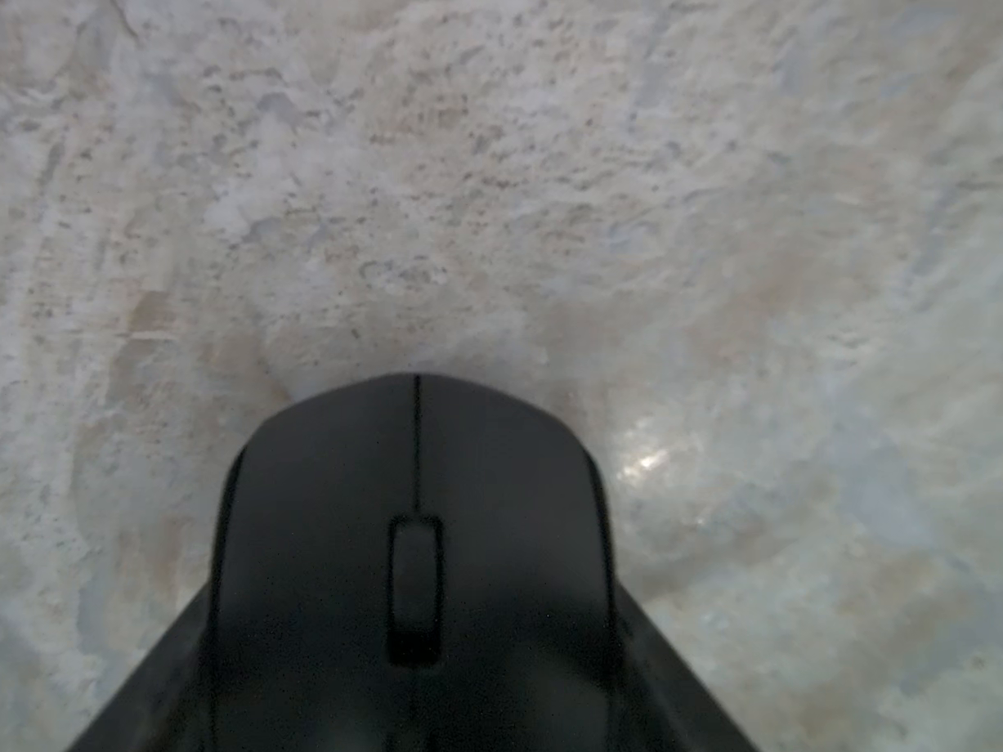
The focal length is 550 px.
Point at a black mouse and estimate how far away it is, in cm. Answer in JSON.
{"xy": [402, 578], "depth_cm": 6.9}
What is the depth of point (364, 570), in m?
0.070
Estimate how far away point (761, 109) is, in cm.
8.1
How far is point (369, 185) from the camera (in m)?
0.087
